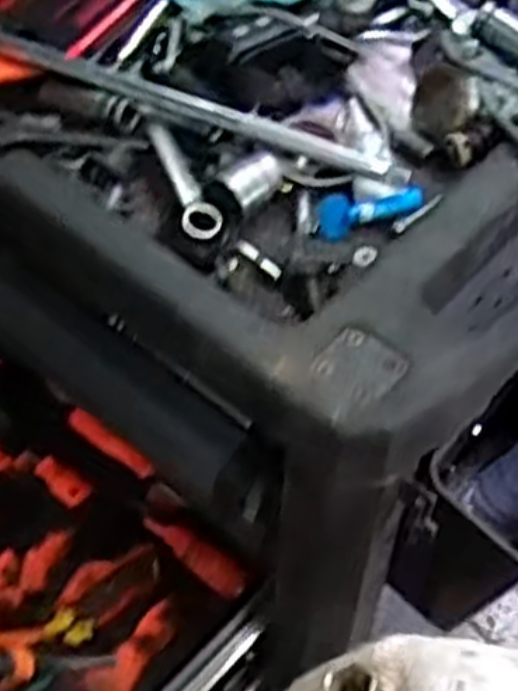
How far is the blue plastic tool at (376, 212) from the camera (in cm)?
71.6
